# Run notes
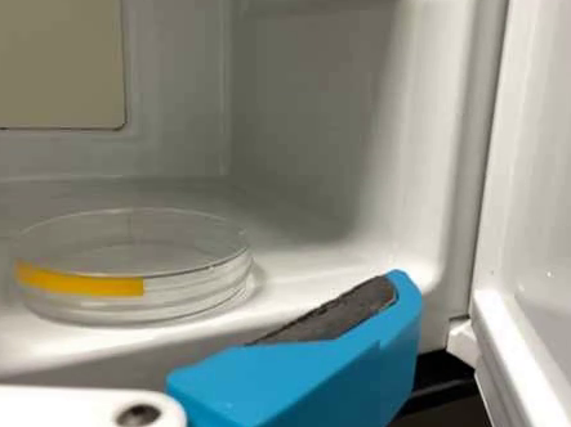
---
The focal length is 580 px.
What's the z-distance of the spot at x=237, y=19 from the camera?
I'd estimate 0.422 m.
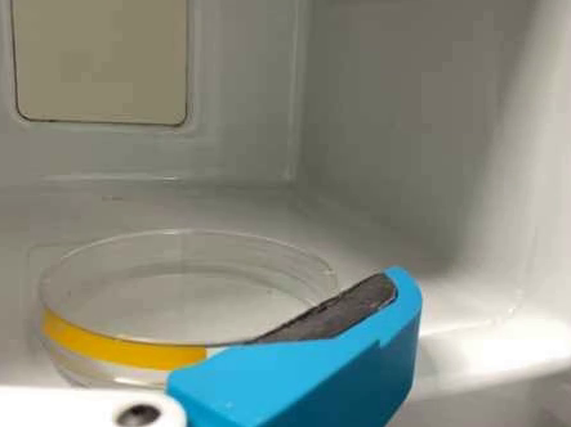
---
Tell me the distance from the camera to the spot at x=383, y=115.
The depth is 0.298 m.
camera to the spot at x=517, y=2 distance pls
Its depth is about 0.209 m.
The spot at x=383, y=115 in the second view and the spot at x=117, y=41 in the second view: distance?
Approximately 0.166 m.
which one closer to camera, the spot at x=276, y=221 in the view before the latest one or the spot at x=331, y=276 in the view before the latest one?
That's the spot at x=331, y=276 in the view before the latest one.
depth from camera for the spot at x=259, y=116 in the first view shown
The camera is 0.404 m from the spot at x=259, y=116 in the first view shown.
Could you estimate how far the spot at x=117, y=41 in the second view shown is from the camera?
Depth: 0.350 m.
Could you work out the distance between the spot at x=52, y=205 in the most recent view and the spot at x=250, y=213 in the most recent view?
Looks like 0.106 m.
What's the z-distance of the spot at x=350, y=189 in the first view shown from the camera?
Its depth is about 0.307 m.
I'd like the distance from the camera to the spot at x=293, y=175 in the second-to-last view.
The spot at x=293, y=175 in the second-to-last view sits about 0.366 m away.
